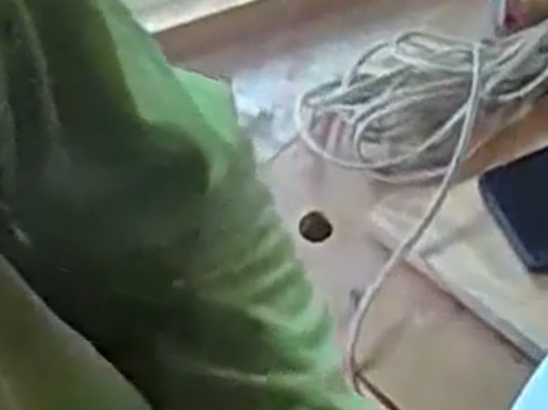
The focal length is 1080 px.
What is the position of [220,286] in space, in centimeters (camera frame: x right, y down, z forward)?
(-1.8, 2.7, 36.5)

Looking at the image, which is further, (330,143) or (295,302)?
(330,143)

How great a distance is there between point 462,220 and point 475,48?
118 millimetres

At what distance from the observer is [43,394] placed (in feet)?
0.97

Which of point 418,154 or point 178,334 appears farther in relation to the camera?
point 418,154

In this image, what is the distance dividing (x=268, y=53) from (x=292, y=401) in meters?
0.45

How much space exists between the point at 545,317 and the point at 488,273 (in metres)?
0.04

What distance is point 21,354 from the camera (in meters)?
0.28

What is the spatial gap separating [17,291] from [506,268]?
442 mm

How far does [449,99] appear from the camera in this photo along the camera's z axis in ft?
2.27

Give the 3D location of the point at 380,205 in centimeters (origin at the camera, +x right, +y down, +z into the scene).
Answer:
(6.8, 0.1, 68.9)

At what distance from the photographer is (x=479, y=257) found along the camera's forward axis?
2.179 feet

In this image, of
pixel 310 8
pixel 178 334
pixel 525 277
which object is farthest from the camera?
pixel 310 8

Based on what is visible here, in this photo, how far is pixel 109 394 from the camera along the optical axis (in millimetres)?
333

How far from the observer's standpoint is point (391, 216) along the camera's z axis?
685 millimetres

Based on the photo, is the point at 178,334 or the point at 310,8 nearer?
the point at 178,334

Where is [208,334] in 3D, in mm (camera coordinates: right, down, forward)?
(-22, 43, 366)

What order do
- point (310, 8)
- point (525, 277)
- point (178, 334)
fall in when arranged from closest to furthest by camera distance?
point (178, 334), point (525, 277), point (310, 8)

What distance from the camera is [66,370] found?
0.30m

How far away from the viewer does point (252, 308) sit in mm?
364

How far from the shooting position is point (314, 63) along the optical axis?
0.76 meters

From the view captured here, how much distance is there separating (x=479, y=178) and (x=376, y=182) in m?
0.07
